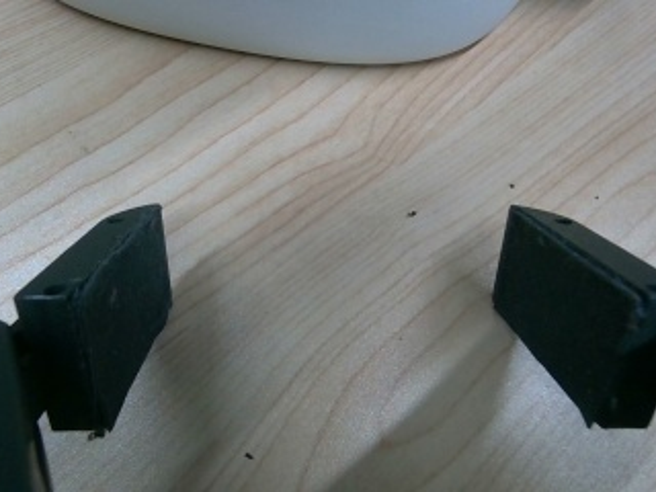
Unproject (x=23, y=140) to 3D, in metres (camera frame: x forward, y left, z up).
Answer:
(0.115, 0.083, 0.029)

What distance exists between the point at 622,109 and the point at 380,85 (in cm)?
7.0

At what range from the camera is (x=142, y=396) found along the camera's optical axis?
0.091m

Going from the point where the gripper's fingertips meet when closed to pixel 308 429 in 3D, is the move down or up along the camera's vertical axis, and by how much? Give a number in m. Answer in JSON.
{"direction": "down", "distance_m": 0.031}

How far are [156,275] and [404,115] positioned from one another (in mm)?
80

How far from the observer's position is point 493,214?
0.115 meters

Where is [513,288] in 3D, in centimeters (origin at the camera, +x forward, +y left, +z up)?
(9.0, -3.7, -0.8)

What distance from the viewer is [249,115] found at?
12.2 cm

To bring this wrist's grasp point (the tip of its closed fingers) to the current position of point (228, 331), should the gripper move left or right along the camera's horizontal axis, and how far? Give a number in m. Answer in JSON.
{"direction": "left", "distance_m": 0.026}

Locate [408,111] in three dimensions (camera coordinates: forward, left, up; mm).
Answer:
(127, -23, 38)

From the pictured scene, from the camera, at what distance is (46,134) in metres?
0.116

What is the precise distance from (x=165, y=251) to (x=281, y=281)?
27 mm

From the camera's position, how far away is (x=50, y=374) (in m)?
0.064

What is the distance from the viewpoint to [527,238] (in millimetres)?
84

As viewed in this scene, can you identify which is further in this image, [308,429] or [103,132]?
[103,132]

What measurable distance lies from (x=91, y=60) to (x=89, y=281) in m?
0.094

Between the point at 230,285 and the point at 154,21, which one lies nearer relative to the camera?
the point at 230,285

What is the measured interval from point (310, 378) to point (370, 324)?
0.018 m

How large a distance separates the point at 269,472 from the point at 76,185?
84 millimetres

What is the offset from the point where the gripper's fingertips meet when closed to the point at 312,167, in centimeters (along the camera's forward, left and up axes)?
(0.4, 0.8, 2.7)

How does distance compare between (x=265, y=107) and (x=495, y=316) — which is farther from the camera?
(x=265, y=107)

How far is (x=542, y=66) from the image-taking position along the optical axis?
0.137 m

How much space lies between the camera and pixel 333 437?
0.090 m

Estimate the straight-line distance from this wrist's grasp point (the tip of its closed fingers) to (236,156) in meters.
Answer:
0.041

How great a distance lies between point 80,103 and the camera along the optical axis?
0.121 metres
